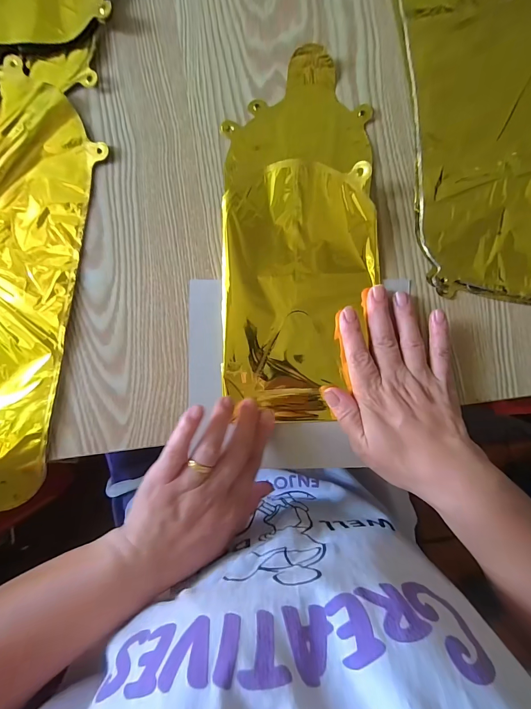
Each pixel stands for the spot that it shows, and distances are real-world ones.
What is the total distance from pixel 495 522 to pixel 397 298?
179 millimetres

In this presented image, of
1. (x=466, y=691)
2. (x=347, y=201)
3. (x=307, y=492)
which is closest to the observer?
(x=466, y=691)

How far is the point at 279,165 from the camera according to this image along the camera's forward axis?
281 mm

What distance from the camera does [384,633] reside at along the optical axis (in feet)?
0.55

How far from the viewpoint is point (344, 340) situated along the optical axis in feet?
0.90

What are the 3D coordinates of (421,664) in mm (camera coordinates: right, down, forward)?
(75, 148, 156)

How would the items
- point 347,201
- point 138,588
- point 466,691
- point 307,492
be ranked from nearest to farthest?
point 466,691, point 138,588, point 347,201, point 307,492

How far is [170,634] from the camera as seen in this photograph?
17.2 centimetres

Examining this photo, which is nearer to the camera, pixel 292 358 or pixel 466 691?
pixel 466 691

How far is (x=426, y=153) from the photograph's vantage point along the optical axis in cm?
28.3

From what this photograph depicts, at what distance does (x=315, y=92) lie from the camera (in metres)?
0.29

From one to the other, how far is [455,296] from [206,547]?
0.944 ft

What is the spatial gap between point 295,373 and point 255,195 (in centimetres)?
15.7

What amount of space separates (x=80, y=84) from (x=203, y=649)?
423 mm

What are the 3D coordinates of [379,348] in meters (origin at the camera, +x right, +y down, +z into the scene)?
(0.094, -0.005, 0.270)

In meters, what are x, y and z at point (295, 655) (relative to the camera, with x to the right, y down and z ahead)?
(0.015, 0.148, 0.160)

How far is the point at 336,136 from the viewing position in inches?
11.16

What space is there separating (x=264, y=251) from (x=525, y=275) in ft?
0.74

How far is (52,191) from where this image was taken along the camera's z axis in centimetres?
28.3

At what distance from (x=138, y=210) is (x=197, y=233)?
0.187 feet

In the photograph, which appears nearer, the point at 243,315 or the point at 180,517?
the point at 180,517

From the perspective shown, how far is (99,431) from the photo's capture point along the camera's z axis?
28.5 centimetres

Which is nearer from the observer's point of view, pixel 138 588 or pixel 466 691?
pixel 466 691
